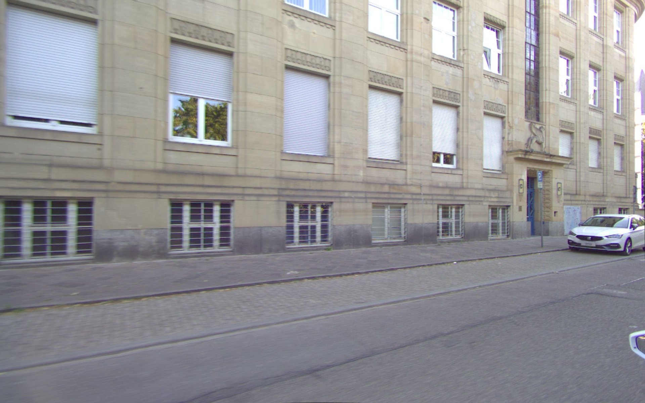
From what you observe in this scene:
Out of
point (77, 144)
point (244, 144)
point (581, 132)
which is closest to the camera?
point (77, 144)

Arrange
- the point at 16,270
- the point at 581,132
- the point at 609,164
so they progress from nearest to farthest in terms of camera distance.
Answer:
the point at 16,270 → the point at 581,132 → the point at 609,164

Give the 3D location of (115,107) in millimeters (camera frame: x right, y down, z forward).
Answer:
(-5132, -2273, 8094)

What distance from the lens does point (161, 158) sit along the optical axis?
8.68 meters

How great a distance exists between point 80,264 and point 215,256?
2.99 m

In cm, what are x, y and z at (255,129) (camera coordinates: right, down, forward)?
(-206, -212, 982)

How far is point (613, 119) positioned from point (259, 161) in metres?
25.0

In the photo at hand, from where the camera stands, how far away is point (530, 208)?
18032 millimetres

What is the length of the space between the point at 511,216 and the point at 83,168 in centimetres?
1678

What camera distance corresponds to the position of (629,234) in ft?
40.4

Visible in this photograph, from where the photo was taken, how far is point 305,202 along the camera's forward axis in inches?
425

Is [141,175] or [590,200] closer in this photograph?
[141,175]

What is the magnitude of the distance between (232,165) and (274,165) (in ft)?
4.08

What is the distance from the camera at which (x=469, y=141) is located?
14.7 meters

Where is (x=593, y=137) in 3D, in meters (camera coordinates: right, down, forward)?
(17.18, -4.09, 21.15)

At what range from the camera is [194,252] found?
29.5 feet

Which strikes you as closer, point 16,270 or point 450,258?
point 16,270

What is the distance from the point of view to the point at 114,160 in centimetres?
805

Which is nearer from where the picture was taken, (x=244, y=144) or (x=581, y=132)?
(x=244, y=144)

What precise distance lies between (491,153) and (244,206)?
40.8 ft

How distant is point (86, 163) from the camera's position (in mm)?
7902

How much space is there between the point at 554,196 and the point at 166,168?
744 inches

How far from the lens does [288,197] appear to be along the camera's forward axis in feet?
33.5
